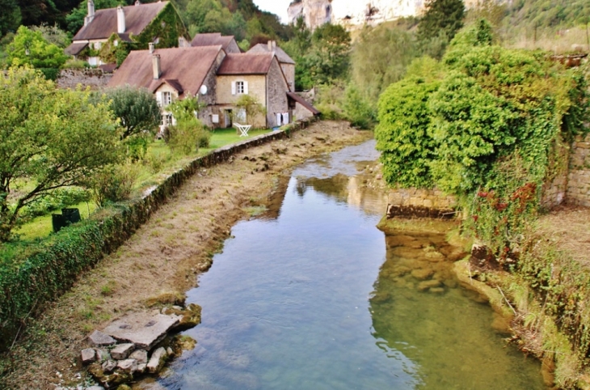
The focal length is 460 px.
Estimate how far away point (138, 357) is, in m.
8.97
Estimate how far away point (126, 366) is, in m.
8.68
